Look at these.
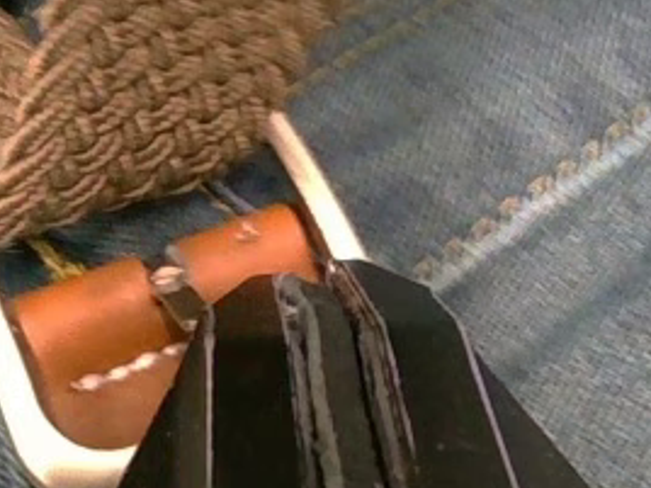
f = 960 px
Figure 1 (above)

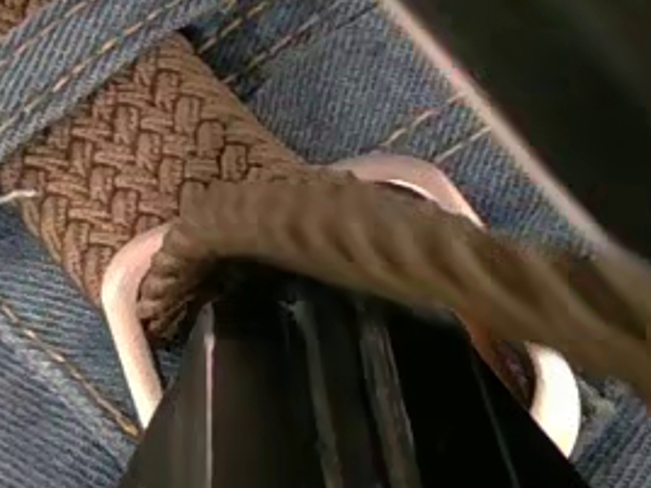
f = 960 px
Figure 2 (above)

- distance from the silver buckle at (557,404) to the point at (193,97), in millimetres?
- Close to 53 millimetres.
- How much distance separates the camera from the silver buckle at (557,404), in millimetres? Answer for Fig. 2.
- 94 millimetres, roughly.
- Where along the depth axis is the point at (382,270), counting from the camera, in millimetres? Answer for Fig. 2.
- The camera is 70 millimetres from the point at (382,270).
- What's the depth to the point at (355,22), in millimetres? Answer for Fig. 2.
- It's about 129 millimetres away.
